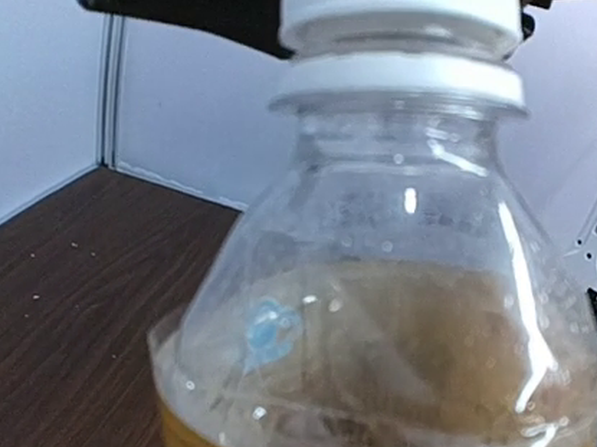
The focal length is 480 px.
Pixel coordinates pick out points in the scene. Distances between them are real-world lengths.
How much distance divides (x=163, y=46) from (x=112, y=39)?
0.326ft

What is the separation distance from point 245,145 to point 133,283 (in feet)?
1.010

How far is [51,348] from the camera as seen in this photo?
444 mm

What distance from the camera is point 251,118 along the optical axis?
2.458ft

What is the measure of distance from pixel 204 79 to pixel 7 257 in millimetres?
400

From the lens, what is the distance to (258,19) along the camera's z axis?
0.347 feet

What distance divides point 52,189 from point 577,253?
0.749 metres

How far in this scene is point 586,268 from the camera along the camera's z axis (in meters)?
0.434

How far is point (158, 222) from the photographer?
0.691 metres

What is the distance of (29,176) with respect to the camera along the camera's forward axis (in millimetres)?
683

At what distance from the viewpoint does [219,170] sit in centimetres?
80.4

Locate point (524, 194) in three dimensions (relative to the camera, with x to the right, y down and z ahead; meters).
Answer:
(0.334, -0.048, 0.665)

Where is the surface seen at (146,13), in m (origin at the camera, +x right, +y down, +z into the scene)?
(-0.030, -0.040, 0.084)

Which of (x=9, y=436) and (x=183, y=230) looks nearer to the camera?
(x=9, y=436)

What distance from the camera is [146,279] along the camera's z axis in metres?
0.572

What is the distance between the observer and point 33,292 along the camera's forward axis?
50.9cm

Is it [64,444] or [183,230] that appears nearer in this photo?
[64,444]

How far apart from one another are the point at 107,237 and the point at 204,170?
0.234m

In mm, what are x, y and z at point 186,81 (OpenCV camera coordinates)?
(-187, -233, 762)

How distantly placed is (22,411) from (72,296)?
169mm

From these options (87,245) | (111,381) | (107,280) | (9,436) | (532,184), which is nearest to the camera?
(9,436)

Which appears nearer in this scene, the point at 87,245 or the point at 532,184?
the point at 87,245

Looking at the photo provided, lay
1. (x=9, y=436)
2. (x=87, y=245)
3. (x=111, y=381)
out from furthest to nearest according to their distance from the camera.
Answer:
1. (x=87, y=245)
2. (x=111, y=381)
3. (x=9, y=436)
